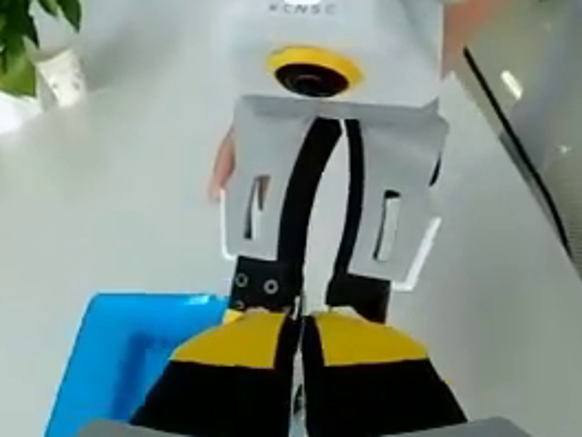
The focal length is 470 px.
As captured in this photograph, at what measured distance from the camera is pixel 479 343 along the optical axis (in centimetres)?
27.9

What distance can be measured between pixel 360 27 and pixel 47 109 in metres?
0.653

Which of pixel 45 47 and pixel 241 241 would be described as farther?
pixel 45 47

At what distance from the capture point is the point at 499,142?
1.307ft

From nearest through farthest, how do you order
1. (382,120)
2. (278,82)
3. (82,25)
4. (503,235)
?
(278,82), (382,120), (503,235), (82,25)

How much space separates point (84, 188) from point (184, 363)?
0.440 metres

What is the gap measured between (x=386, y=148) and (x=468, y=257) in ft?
0.624

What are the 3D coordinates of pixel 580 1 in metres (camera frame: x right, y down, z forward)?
(0.238, -0.161, 0.293)

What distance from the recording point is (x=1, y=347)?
1.115 feet

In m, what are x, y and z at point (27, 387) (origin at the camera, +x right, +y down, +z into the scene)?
(-0.202, 0.146, 0.310)

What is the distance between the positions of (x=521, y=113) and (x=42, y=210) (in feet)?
1.634

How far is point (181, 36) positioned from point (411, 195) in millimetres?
662

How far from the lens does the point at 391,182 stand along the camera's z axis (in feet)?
0.556

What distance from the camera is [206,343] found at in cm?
9.8

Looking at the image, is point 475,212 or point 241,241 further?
point 475,212

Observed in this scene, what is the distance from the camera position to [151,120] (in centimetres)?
54.6

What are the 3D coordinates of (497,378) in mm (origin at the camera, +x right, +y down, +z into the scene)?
(124, 106, 259)

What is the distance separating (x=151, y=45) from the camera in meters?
0.720

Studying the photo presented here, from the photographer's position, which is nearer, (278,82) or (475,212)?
(278,82)

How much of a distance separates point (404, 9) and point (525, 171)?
29.9 centimetres

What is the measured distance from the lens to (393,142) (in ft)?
0.559

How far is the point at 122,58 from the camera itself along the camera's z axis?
70.3cm

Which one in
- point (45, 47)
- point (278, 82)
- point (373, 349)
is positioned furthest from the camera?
point (45, 47)
